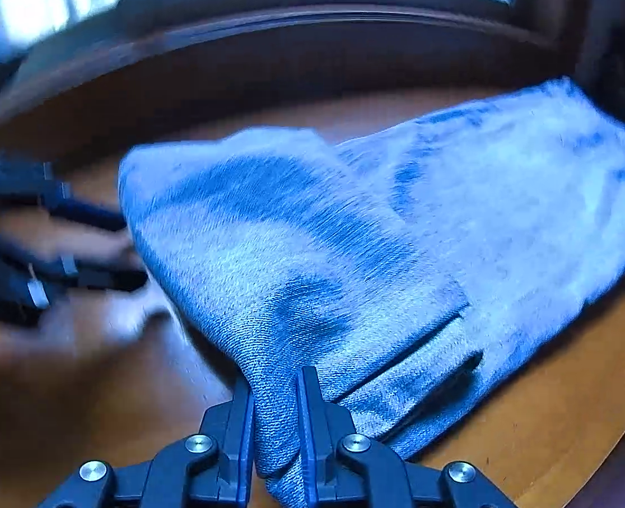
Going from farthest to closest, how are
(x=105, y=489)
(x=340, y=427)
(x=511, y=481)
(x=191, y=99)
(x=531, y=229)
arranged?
(x=191, y=99) → (x=531, y=229) → (x=511, y=481) → (x=340, y=427) → (x=105, y=489)

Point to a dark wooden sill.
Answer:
[270, 42]

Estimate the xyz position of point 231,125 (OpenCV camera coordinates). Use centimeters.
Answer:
(-8.7, -14.4, 35.6)

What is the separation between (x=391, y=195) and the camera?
10.26 inches

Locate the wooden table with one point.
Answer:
[550,439]

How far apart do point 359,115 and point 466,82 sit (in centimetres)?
24.3

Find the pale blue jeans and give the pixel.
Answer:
[326, 260]

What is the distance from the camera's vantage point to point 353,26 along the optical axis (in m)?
0.349

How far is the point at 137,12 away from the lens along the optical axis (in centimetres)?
28.8

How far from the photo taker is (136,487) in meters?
0.057

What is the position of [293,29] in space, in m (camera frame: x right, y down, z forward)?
(-0.013, -0.255, 0.331)

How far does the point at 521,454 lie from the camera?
0.164m

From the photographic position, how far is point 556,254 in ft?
0.778

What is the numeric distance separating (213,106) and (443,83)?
12.95 inches

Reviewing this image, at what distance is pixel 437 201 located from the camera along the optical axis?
26.5 cm

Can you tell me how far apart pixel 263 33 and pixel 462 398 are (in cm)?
38.3

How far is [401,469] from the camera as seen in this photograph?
6.5 cm

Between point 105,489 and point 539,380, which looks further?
point 539,380

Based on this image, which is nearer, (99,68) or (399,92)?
(99,68)

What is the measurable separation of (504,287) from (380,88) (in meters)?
0.311
